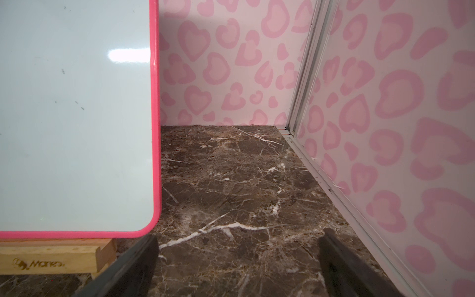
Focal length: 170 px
How long is a straight line from the fingertips to the wooden easel (millimeters)? Just the number.
129
